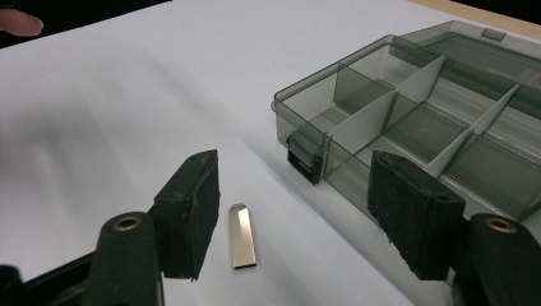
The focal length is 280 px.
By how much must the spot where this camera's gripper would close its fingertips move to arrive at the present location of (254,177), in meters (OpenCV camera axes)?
(-0.019, 0.011, 0.075)

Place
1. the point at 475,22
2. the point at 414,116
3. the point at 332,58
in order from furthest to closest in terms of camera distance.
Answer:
the point at 475,22
the point at 332,58
the point at 414,116

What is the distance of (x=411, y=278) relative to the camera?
142mm

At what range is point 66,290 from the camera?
0.059m

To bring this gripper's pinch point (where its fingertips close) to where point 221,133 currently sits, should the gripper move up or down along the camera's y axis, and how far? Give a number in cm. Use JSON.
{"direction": "up", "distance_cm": 2.2}

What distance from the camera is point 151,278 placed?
50 mm

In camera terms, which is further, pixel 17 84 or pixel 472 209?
pixel 17 84

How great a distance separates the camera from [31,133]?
0.228 m

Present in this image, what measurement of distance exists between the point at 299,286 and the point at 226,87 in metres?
0.183

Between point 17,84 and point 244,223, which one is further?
point 17,84

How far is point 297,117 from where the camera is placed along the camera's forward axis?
16.6cm

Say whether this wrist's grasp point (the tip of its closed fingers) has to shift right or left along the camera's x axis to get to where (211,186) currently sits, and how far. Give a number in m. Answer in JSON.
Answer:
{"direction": "left", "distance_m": 0.027}

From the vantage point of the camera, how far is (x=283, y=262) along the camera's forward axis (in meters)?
0.149

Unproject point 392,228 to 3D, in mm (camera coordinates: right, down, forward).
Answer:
(37, 23, 84)

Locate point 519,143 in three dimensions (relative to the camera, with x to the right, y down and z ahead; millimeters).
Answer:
(177, -6, 195)

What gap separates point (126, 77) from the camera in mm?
277

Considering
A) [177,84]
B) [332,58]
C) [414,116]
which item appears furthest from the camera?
[332,58]

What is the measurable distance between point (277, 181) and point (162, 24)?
0.938 ft

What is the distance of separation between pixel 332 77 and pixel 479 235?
6.59 inches

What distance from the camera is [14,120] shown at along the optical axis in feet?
0.786

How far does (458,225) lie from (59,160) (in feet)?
0.812

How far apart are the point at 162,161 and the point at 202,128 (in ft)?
0.135

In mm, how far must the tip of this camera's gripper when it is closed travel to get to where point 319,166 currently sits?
58

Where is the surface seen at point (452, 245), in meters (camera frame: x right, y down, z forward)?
(0.046, 0.023, 0.069)

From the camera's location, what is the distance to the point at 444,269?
71 millimetres

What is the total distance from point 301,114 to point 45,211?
18.4 centimetres
